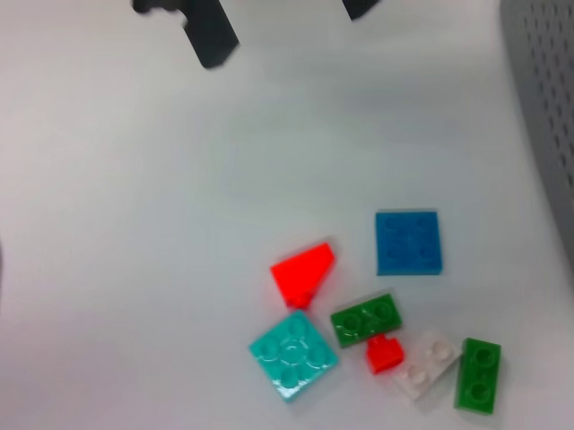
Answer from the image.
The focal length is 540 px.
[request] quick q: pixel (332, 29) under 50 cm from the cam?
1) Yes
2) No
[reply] 1
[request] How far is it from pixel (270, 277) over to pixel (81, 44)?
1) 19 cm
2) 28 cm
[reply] 1
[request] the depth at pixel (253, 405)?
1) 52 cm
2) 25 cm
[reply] 2
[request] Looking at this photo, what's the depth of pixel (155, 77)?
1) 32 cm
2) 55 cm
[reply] 1
